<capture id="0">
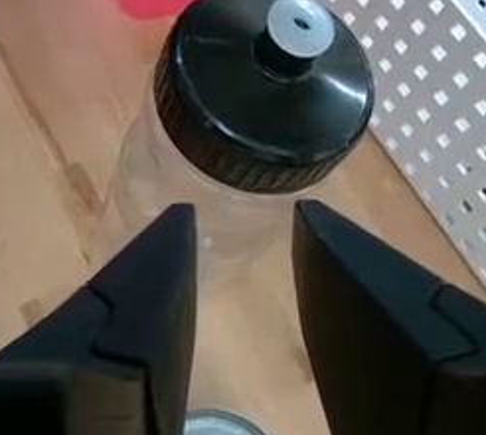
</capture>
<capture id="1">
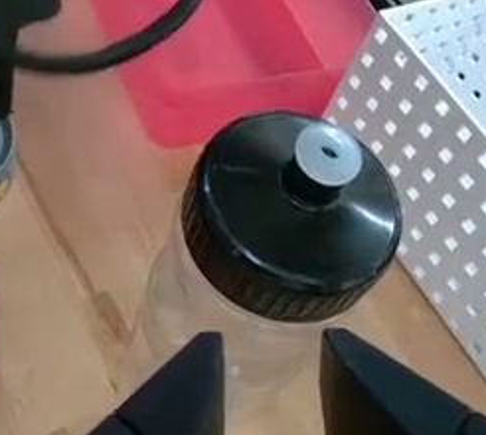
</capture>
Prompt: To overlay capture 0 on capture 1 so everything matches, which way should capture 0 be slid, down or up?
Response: down

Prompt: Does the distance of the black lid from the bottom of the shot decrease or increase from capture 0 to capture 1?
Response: decrease

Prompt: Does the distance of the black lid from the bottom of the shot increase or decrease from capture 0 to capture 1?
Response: decrease

